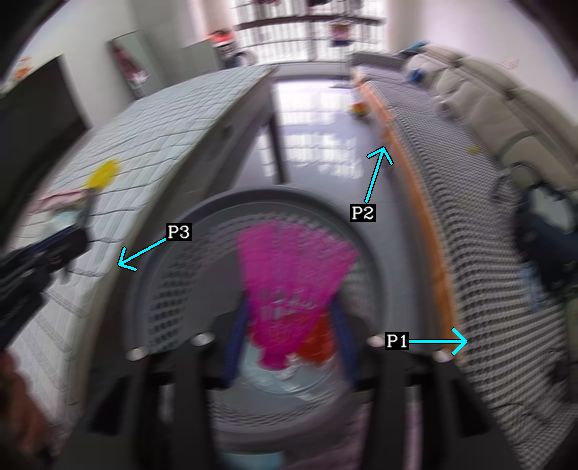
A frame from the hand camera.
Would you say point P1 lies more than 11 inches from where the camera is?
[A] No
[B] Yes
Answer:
[B]
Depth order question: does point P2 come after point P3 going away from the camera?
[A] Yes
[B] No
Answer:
[A]
